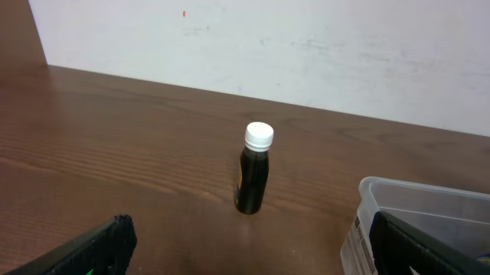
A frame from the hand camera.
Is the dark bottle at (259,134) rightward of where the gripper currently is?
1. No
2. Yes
2.
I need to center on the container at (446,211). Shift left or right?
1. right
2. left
1.
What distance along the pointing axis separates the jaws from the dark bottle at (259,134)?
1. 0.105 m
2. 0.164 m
2.
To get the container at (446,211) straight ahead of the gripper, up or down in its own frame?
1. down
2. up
1.
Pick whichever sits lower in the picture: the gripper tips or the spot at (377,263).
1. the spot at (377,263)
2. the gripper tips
1.
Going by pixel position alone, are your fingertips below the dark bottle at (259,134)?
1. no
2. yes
2.
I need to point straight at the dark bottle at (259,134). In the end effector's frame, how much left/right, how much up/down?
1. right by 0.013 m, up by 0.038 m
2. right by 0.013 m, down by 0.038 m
2.
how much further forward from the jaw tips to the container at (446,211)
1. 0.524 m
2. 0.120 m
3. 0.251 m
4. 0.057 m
2.
